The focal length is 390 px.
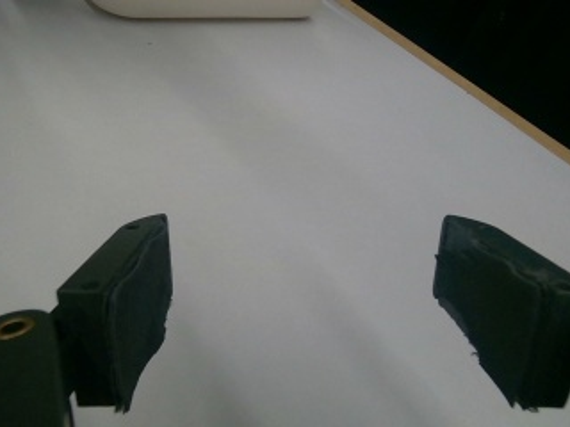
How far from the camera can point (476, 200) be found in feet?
0.899

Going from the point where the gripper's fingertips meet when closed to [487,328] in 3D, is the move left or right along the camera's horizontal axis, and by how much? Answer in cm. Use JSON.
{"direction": "right", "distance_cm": 3.6}

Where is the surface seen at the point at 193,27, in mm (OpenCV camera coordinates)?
(-79, -159, 328)

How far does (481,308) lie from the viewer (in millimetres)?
81

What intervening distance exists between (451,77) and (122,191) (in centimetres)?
44.1

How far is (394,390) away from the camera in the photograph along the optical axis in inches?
6.23

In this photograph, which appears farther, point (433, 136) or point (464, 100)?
point (464, 100)

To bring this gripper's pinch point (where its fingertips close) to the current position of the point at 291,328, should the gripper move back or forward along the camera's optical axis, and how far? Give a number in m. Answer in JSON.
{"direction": "forward", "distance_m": 0.050}

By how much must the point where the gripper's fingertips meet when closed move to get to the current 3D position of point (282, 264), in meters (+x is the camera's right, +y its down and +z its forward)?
(-0.006, 0.018, 0.072)

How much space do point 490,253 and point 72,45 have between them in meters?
0.284

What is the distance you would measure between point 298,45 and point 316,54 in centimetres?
1.9

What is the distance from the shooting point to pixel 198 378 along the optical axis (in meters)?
0.138

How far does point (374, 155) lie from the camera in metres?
0.274

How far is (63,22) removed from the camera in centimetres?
27.3

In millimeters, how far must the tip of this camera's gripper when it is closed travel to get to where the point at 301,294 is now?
70

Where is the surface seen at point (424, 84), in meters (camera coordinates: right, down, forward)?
(0.140, -0.129, 0.392)

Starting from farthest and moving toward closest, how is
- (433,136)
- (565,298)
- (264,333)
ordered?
(433,136) > (264,333) > (565,298)

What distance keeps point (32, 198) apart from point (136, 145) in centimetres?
6.1

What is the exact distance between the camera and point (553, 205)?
0.302m

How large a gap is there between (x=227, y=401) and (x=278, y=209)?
0.102 meters

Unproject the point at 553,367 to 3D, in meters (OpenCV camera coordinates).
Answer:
(0.047, 0.027, 0.069)

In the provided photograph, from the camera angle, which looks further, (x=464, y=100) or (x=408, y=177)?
(x=464, y=100)

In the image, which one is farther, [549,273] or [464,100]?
[464,100]

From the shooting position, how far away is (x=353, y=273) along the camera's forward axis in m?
0.194

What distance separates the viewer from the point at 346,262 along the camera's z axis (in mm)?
197

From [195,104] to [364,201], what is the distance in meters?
0.126

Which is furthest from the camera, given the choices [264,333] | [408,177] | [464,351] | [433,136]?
[433,136]
